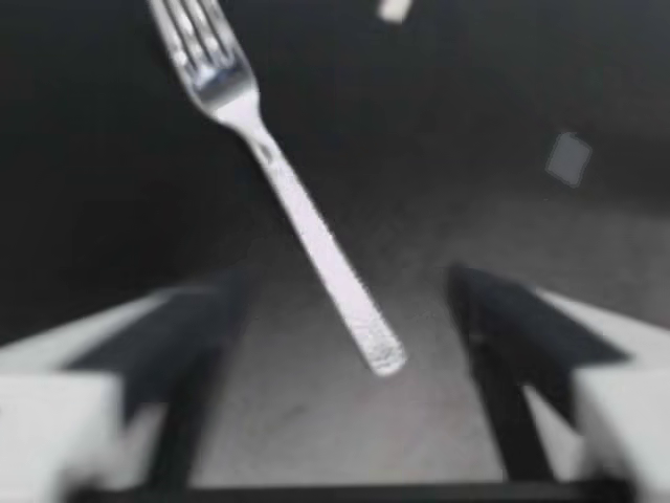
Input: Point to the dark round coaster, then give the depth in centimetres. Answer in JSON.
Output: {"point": null, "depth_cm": null}
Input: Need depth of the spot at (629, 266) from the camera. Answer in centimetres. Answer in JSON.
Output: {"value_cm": 31.7}
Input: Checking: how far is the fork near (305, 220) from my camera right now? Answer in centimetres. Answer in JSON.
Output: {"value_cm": 26.2}
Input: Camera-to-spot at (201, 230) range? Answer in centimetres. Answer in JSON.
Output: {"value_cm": 25.5}
